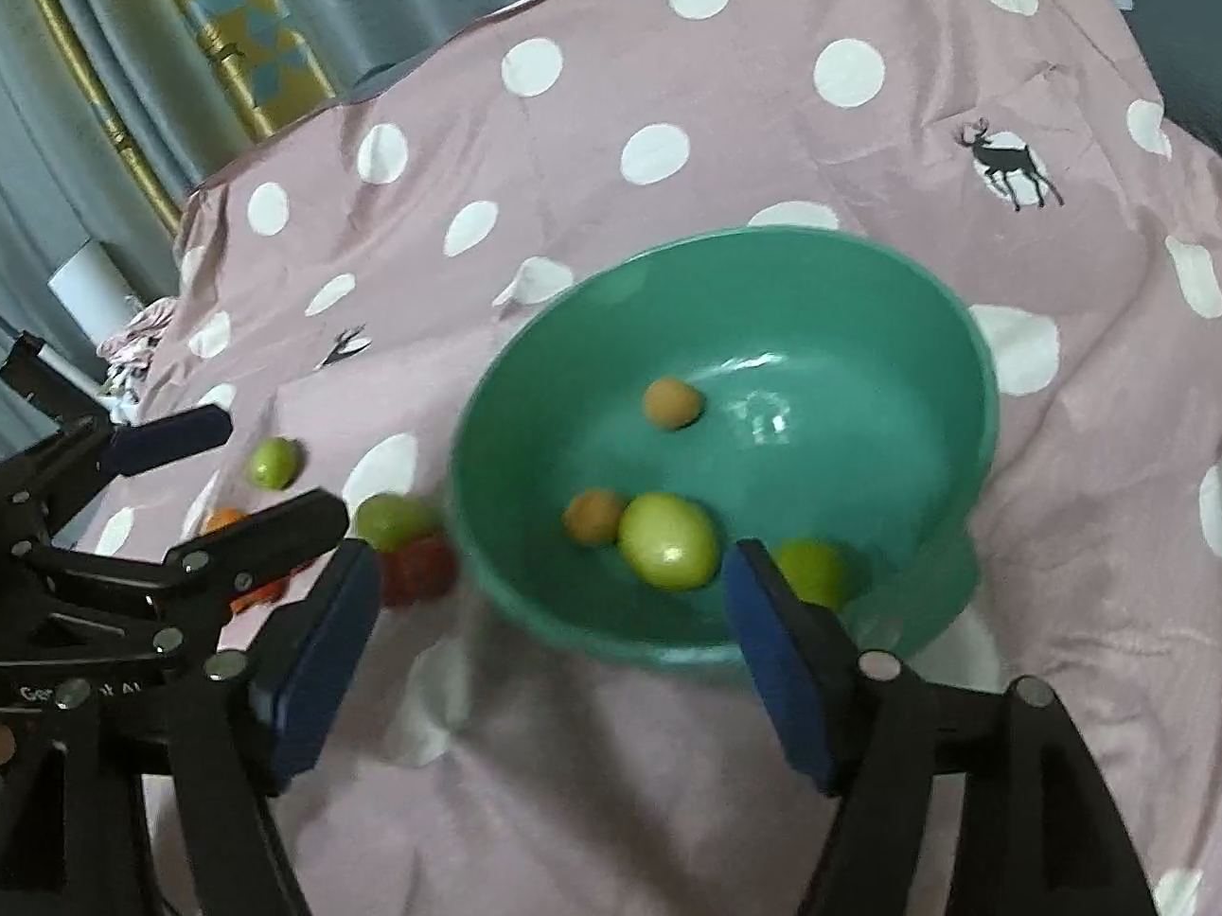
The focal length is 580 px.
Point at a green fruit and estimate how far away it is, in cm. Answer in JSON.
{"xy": [667, 538], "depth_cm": 21.5}
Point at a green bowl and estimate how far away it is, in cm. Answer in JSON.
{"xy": [846, 380], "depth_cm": 25.1}
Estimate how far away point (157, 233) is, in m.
1.127
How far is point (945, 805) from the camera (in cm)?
11.6
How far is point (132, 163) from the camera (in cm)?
95.4
